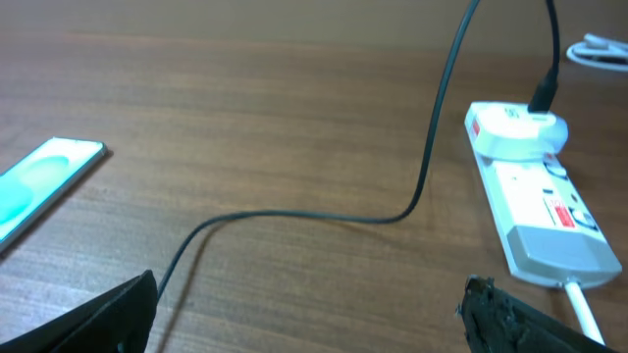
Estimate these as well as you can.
finger-to-phone at column 37, row 179 gap (inches): 12
